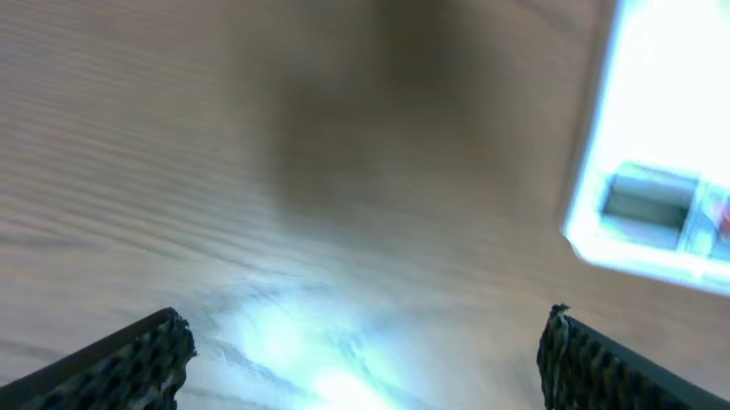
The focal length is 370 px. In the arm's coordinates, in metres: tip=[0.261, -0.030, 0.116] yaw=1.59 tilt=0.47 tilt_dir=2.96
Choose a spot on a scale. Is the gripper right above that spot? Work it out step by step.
Scale: at (647, 221)
Spot straight below the gripper: (345, 263)
Error right in the image ≈ 0.175 m
Error up in the image ≈ 0.026 m
Image right, in the arm's axes = (cos(yaw), sin(yaw)) = (cos(1.59), sin(1.59)) = (-0.019, 1.000)
Image up, in the arm's axes = (-sin(yaw), cos(yaw)) = (-1.000, -0.019)
Move = error right × image right + error up × image up = 0.175 × (-0.019, 1.000) + 0.026 × (-1.000, -0.019) = (-0.029, 0.175) m
New position = tip + move = (0.261, -0.030) + (-0.029, 0.175) = (0.232, 0.145) m
Distance to move = √((-0.029)² + 0.175²) = 0.177 m
Lined up (within 0.02 m)? 0.177 ≥ 0.02, so no
